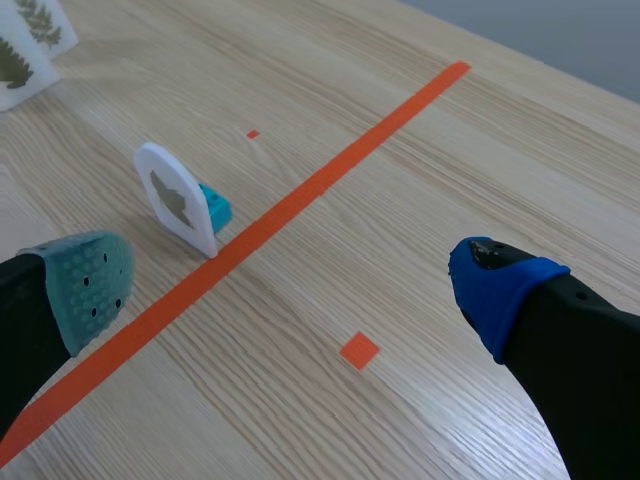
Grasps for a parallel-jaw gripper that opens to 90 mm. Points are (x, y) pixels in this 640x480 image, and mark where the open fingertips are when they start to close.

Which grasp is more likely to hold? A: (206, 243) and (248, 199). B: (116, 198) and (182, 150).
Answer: B

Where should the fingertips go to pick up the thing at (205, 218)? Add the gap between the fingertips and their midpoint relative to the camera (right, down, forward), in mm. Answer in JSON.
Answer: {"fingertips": [[170, 232], [173, 151]], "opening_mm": 70, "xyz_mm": [-102, -33, 260]}

